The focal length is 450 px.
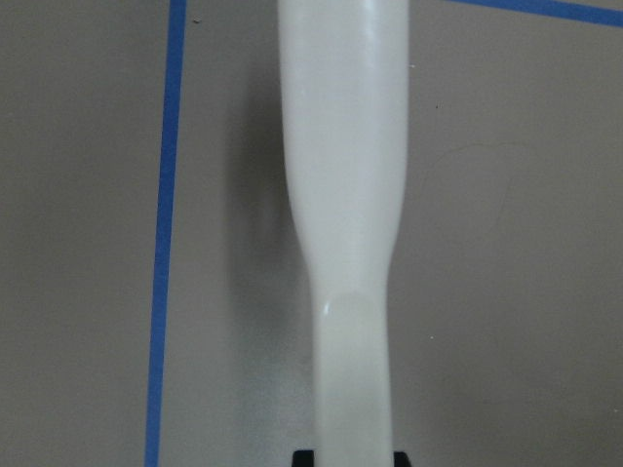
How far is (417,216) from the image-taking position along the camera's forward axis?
0.316m

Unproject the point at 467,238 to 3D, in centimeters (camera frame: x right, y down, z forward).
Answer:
(11.1, 0.3, 32.2)

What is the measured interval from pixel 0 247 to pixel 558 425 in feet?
1.422

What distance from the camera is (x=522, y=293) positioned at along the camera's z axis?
0.335 meters

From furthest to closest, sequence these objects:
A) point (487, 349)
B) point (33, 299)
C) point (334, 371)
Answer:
point (487, 349), point (33, 299), point (334, 371)

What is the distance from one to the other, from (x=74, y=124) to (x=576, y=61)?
333mm

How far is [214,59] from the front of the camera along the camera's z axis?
28.3 centimetres

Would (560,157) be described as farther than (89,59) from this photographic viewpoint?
Yes

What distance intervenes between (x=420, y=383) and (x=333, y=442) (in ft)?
0.766

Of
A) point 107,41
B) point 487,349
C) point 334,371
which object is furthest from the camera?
point 487,349

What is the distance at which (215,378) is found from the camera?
0.328 meters

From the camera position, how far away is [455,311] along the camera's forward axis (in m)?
0.333

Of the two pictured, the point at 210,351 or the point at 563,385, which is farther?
the point at 563,385

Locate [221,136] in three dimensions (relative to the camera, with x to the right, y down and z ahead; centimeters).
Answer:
(-5.8, -6.3, 29.3)

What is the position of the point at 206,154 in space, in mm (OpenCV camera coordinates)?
(-69, -52, 295)

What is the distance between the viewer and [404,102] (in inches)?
5.28

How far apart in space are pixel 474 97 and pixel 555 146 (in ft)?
0.226

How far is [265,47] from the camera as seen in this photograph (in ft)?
0.932

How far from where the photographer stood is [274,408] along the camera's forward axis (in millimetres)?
336

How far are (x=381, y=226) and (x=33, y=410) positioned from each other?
32.1 centimetres

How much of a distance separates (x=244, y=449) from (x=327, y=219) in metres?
0.279

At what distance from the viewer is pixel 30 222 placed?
0.297 m

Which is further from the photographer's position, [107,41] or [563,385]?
[563,385]
